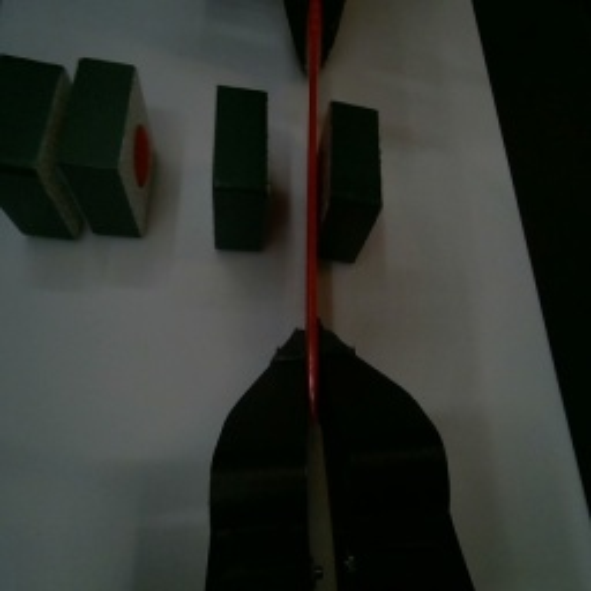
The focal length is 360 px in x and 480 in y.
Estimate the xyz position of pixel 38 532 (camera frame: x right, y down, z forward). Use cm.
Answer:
(-7.6, 5.2, 10.4)

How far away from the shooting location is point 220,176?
0.104m

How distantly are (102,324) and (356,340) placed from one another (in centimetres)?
8.9

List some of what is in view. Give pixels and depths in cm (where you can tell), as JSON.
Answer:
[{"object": "end block", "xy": [349, 181], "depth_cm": 11.0}, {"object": "white cutting board", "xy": [139, 416], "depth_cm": 11.5}, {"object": "red knife", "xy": [312, 208]}]

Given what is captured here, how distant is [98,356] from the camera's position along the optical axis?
0.118 m

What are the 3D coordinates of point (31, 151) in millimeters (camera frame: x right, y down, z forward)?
(-74, -30, 97)

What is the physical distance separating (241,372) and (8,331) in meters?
0.077

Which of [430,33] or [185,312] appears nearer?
[185,312]

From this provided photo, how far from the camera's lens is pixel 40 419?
11.2 centimetres

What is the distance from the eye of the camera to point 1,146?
9.6 centimetres

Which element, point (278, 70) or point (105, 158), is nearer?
point (105, 158)

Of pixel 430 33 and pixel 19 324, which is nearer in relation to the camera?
pixel 19 324

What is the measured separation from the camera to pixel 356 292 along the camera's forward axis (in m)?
0.136

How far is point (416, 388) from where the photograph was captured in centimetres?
12.8

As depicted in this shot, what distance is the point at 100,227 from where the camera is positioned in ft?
0.404

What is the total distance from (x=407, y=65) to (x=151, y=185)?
126mm

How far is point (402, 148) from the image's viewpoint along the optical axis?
0.517 feet
